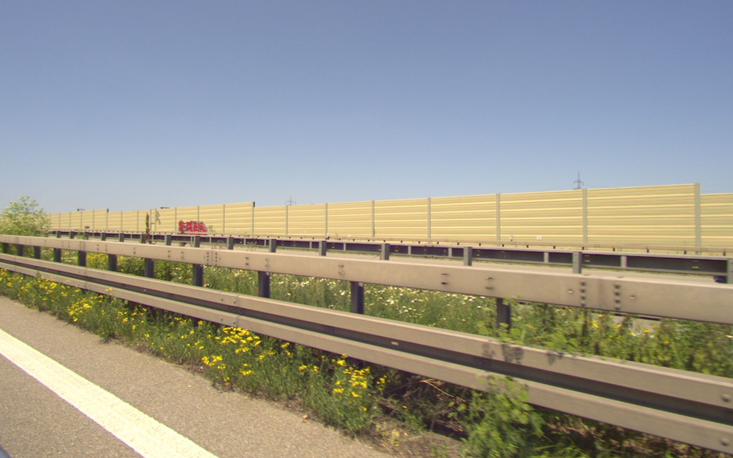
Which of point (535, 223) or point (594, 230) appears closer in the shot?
point (594, 230)

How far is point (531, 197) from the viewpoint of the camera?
90.7 ft

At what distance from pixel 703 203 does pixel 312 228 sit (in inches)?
1052

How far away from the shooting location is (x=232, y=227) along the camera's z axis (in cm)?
4703

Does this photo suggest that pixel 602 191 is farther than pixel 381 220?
No

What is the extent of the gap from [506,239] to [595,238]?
16.1 ft

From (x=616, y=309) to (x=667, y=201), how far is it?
24.8m

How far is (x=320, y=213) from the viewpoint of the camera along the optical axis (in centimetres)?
3893

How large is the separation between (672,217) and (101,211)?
70.7 m

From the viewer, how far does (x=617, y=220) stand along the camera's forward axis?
976 inches

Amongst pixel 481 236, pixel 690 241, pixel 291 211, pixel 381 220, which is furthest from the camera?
pixel 291 211

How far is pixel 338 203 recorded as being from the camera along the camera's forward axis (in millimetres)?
37588

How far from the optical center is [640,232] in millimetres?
24106

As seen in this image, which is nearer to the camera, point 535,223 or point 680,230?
point 680,230

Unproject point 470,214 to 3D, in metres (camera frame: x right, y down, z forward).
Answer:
(6.64, -0.94, 30.18)

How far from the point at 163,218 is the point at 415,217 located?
1435 inches

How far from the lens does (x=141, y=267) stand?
8498mm

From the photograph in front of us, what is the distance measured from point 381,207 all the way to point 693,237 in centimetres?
1899

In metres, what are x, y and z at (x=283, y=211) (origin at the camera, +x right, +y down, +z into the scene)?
(-7.45, -1.57, 41.88)

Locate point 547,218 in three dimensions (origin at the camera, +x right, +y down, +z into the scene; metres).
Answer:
(10.39, -0.59, 27.04)

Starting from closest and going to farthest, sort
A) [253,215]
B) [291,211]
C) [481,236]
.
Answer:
[481,236] → [291,211] → [253,215]

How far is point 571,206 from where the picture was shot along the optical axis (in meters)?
26.3

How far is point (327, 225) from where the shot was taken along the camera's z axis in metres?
38.3
